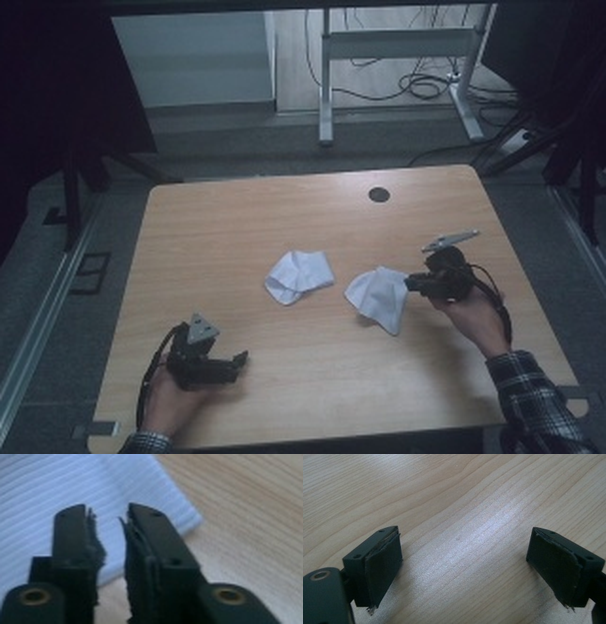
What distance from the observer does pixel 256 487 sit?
171mm

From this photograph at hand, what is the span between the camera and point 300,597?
15.8cm

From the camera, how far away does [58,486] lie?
163mm

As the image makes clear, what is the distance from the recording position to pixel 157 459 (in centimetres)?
17.1

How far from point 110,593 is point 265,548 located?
0.064 meters

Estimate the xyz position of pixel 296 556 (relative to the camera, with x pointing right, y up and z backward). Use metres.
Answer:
(0.055, -0.007, -0.163)

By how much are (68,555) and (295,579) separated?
0.109 m

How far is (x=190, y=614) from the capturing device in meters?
0.078

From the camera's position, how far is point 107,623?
0.485ft

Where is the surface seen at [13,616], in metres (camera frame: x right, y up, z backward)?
(-0.023, -0.013, -0.062)

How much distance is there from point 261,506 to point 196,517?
0.093 ft

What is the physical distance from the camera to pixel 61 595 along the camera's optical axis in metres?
0.069

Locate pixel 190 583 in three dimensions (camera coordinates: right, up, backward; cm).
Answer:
(0.7, -0.9, -7.8)

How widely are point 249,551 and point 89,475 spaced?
2.90 inches

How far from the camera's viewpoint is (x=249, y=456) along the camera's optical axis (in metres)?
0.175

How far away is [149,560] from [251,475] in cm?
10.6

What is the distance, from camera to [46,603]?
0.067 metres
